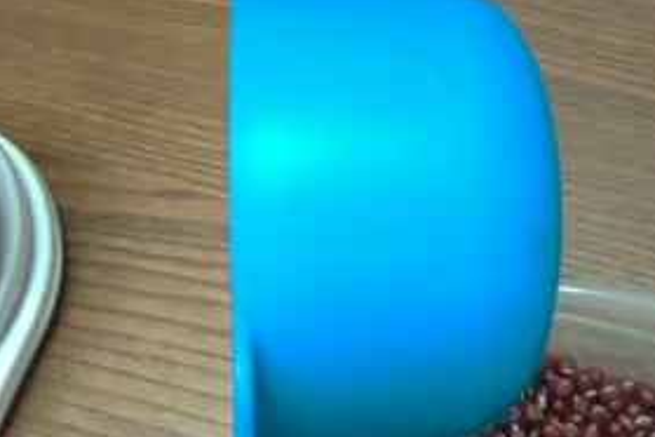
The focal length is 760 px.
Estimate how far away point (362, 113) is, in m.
0.100
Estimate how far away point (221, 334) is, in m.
0.303
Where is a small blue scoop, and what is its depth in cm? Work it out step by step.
Pixel: (395, 153)
Edge pixels: (231, 263), (557, 263)
Span in the image = 557 - 231 = 326 px
True span ≈ 4.6 cm
Distance from the camera = focal length × true span / span in the image = 760 × 4.6 / 326 = 10.7 cm
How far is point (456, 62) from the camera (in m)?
0.105
